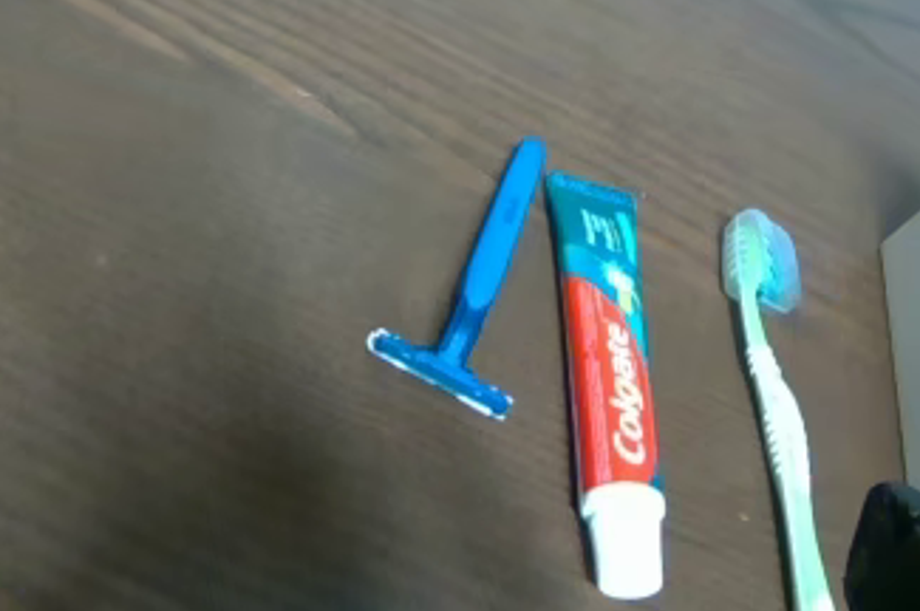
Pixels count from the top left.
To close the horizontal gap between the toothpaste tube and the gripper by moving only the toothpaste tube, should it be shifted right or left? left
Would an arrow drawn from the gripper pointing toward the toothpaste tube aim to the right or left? right
